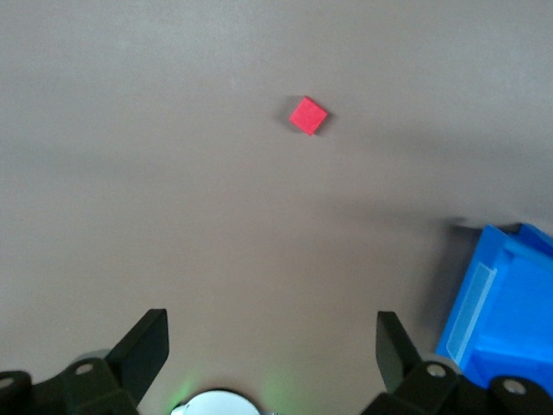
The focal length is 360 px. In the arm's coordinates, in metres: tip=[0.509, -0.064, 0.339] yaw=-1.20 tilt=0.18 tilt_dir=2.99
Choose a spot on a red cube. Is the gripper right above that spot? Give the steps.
Red cube: at (309, 115)
Where the gripper would land: (308, 188)
Error right in the image ≈ 0.003 m
Error up in the image ≈ 0.094 m
Image right, in the arm's axes = (cos(yaw), sin(yaw)) = (cos(-1.20), sin(-1.20)) = (0.362, -0.932)
Image up, in the arm's axes = (-sin(yaw), cos(yaw)) = (0.932, 0.362)
Move = error right × image right + error up × image up = 0.003 × (0.362, -0.932) + 0.094 × (0.932, 0.362) = (0.089, 0.031) m
Goal = tip + move = (0.509, -0.064) + (0.089, 0.031) = (0.598, -0.033) m
Length of the move = √(0.089² + 0.031²) = 0.094 m
Lined up (within 0.02 m)? 0.094 ≥ 0.02, so no
